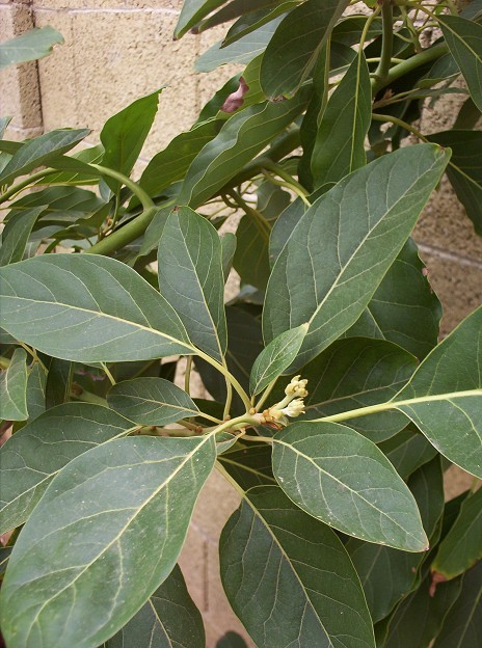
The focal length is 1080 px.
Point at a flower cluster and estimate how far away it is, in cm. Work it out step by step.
Pixel: (288, 404)
Opposite edges: (271, 424), (306, 380)
Size in pixels = √((306 - 271)² + (424 - 380)²) = 56 px
Actual size ≈ 3.5 cm
Distance = focal length × actual size / size in pixels = 1080 × 3.5 / 56 = 67.5 cm
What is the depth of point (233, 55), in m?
0.92
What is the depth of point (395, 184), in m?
0.68
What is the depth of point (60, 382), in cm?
75.3
